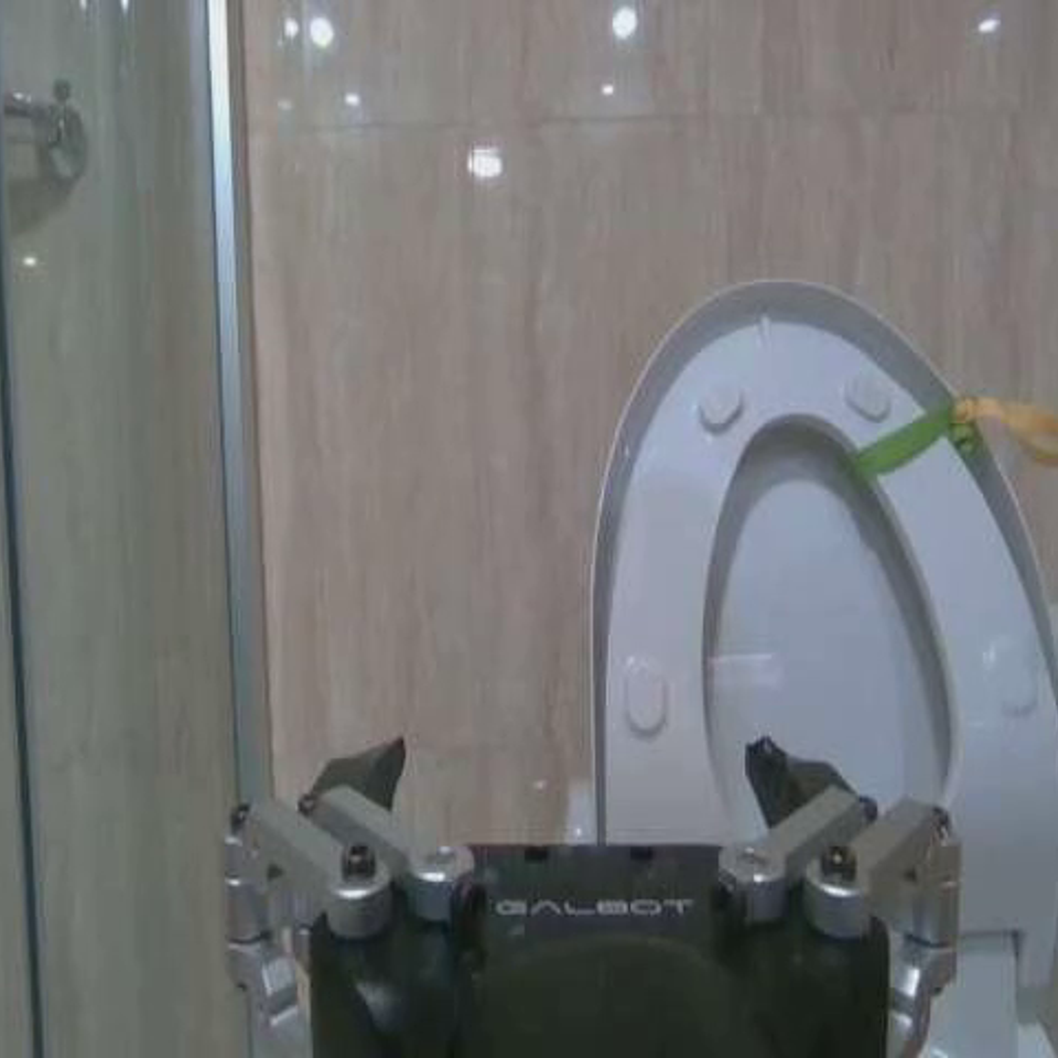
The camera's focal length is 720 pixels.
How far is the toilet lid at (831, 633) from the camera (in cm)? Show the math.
Actual span ~ 37.5 cm
Edges: (594, 633), (1048, 633)
Apparent span = 1048 - 594 = 454 px
Distance from the camera = focal length * actual span / apparent span = 720 * 37.5 / 454 = 59.5 cm
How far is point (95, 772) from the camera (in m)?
0.660
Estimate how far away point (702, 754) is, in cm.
58.4
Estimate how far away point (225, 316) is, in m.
0.902
